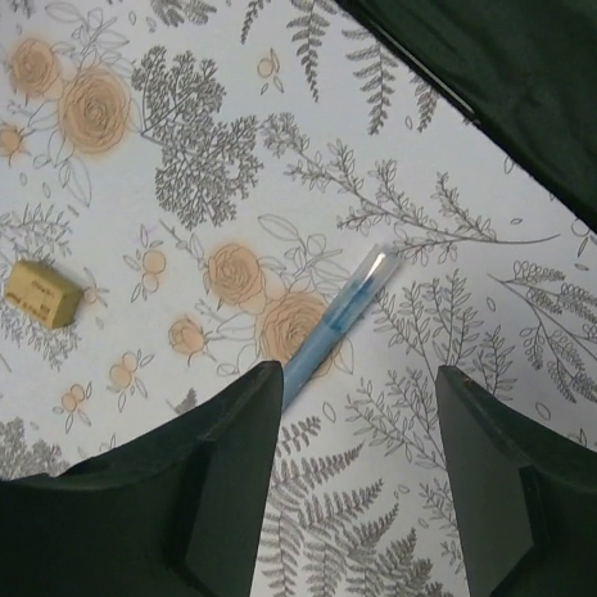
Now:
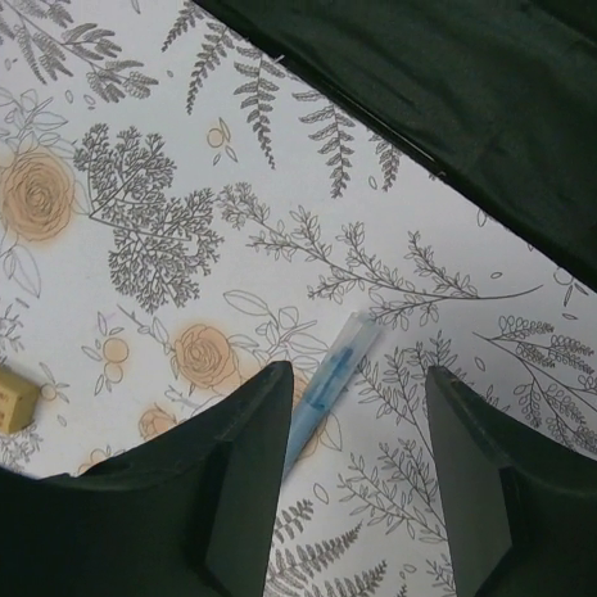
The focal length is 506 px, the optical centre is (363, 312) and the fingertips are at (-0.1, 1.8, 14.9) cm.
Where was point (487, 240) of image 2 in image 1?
[511, 187]
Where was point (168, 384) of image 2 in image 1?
[199, 297]
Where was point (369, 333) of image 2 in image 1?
[389, 265]
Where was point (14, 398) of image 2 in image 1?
[60, 296]
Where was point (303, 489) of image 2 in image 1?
[313, 407]
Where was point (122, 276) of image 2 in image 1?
[166, 193]
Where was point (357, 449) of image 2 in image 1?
[367, 374]
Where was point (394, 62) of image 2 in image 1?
[443, 8]
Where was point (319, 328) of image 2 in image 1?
[344, 257]
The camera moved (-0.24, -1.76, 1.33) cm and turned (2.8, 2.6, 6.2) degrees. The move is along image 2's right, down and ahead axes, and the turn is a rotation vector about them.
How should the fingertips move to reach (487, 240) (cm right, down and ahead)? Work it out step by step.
In image 1: (511, 187)
Lens distortion: small
Without the rotation = (511, 187) rotated by (-2.8, -2.6, -6.2) degrees = (472, 201)
Parallax in y = 201 - 240 = -39 px
Pixels from centre = 201 - 312 = -111 px
Depth = (focal length * move down - pixels from centre * move ahead) / parallax = (506 * (-1.76) - (-111) * 1.33) / (-39) = (-890.56 - (-147.63)) / (-39) = -742.93 / (-39) = 19.0 cm
Right of the camera = (x - centre x) * depth / focal length = (487 - 363) * 19.0 / 506 = 4.7 cm
Down from the camera = (y - centre y) * depth / focal length = (240 - 312) * 19.0 / 506 = -2.7 cm
From the fingertips = (right, down, depth) - fingertips = (4.7, -2.7, 19.0) - (-0.1, 1.8, 14.9) = (4.8, -4.5, 4.1) cm
Is that point where the fingertips would close? no
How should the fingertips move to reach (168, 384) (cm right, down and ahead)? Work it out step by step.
In image 1: (199, 297)
Lens distortion: small
Without the rotation = (199, 297) rotated by (-2.8, -2.6, -6.2) degrees = (174, 341)
Parallax in y = 341 - 384 = -43 px
Pixels from centre = 341 - 312 = 29 px
Depth = (focal length * move down - pixels from centre * move ahead) / parallax = (506 * (-1.76) - 29 * 1.33) / (-43) = (-890.56 - 38.57) / (-43) = -929.13 / (-43) = 21.6 cm
Right of the camera = (x - centre x) * depth / focal length = (168 - 363) * 21.6 / 506 = -8.3 cm
Down from the camera = (y - centre y) * depth / focal length = (384 - 312) * 21.6 / 506 = 3.1 cm
From the fingertips = (right, down, depth) - fingertips = (-8.3, 3.1, 21.6) - (-0.1, 1.8, 14.9) = (-8.2, 1.3, 6.7) cm
Is that point where the fingertips would close? no
